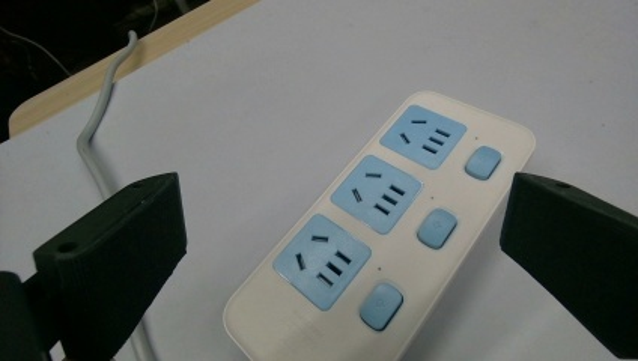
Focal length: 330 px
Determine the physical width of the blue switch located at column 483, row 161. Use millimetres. 11 mm.
